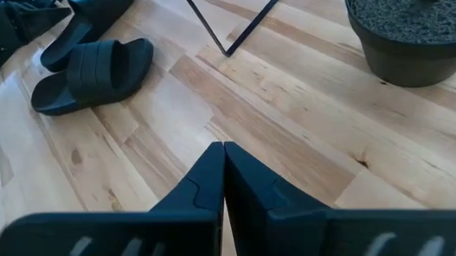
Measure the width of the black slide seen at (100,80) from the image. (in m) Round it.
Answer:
0.10 meters
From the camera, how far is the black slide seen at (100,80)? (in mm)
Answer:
428 millimeters
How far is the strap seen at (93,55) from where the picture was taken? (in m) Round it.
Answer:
0.44 meters
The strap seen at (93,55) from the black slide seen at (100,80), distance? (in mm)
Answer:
45 millimeters
